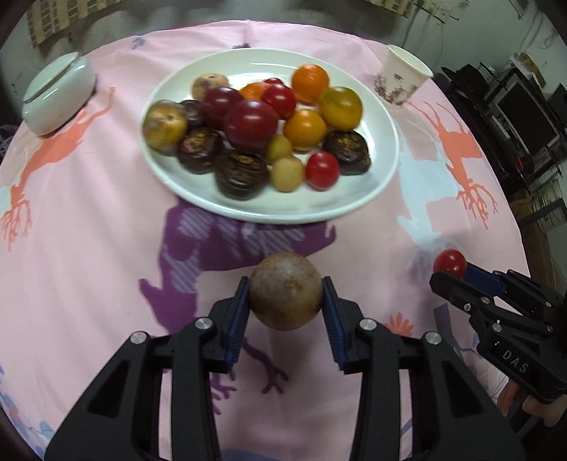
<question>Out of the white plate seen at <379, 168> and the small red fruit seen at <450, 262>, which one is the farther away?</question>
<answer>the white plate</answer>
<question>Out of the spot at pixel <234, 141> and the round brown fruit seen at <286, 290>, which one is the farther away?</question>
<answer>the spot at pixel <234, 141></answer>
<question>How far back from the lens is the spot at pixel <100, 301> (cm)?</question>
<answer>12.6 centimeters</answer>
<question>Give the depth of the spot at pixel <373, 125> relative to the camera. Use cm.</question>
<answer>21.9 centimeters</answer>
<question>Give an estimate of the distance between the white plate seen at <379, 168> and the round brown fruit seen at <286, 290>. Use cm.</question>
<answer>14.9 centimeters</answer>
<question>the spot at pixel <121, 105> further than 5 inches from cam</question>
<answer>yep</answer>
